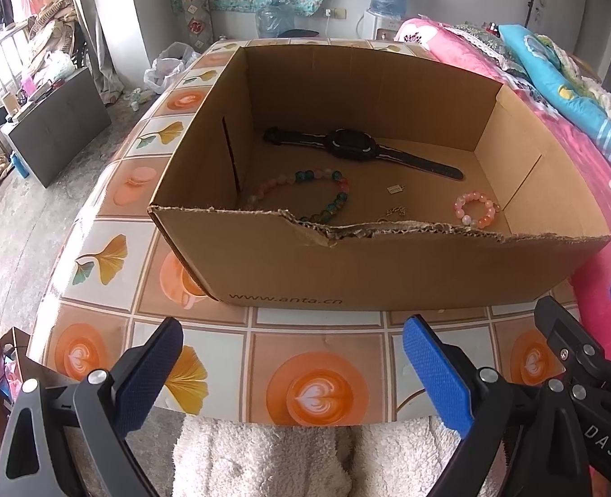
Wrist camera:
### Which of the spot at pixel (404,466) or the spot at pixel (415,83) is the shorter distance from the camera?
the spot at pixel (404,466)

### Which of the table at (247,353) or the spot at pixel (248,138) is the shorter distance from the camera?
the table at (247,353)

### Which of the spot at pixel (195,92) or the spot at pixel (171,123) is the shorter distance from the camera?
the spot at pixel (171,123)

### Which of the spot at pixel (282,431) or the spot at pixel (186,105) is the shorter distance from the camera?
the spot at pixel (282,431)

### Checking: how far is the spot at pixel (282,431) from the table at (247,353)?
~2.6 inches

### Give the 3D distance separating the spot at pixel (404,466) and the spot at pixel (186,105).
~20.5 inches

